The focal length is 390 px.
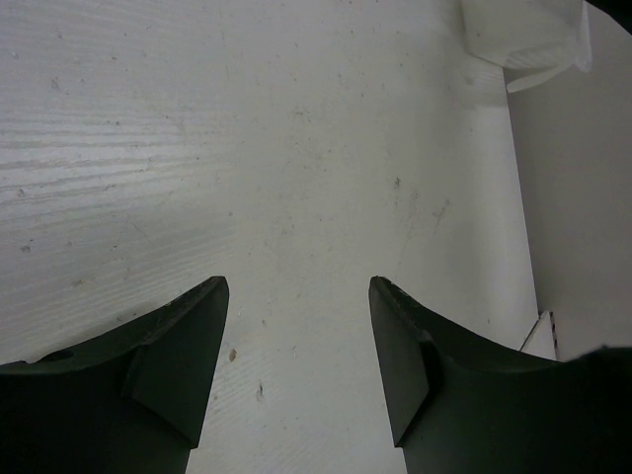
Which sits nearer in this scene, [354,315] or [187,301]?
[187,301]

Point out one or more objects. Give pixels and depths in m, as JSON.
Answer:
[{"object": "table", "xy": [247, 148], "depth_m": 0.205}]

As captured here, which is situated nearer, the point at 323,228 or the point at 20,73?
the point at 20,73

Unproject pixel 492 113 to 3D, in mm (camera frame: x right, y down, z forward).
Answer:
(250, -176, 520)

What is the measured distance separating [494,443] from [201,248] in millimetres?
150

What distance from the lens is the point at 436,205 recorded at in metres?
0.37

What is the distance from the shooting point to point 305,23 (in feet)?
0.81

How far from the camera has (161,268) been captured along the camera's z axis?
16.6cm

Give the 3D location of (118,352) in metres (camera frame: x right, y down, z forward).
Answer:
(-0.038, 0.022, 0.077)

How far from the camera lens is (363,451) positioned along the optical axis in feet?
0.86

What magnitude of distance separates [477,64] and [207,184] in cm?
45.2

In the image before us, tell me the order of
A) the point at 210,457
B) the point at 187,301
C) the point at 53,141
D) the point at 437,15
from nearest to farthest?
the point at 187,301, the point at 53,141, the point at 210,457, the point at 437,15

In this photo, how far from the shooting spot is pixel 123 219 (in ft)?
0.51

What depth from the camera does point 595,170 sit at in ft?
1.87

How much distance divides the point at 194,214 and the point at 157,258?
0.03 m

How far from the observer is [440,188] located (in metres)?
0.38

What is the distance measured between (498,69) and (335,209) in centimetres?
46.0

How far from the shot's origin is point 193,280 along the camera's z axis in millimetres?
177
